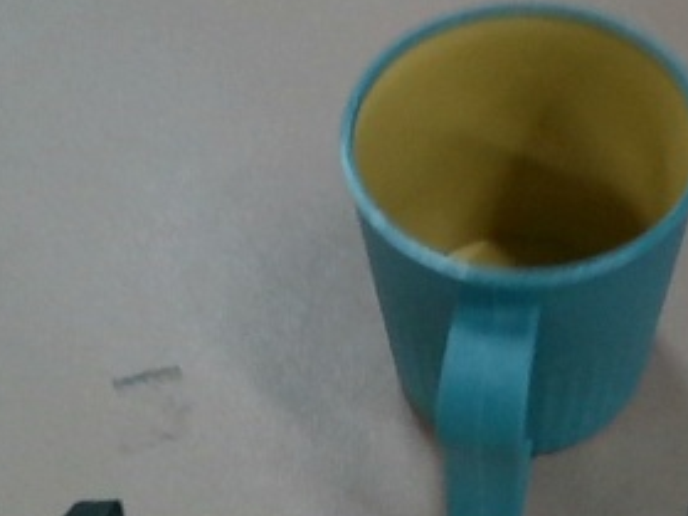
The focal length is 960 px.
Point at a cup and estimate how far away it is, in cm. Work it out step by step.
Position in the image: (526, 139)
Edges: (490, 5), (599, 428)
Size in the image = √((599 - 490)² + (428 - 5)²) = 437 px
Physical size ≈ 11.7 cm
Depth = focal length · physical size / size in the image = 960 · 11.7 / 437 = 25.7 cm
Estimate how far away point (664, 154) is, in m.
0.237
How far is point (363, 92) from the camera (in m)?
0.225
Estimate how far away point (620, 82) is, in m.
0.241
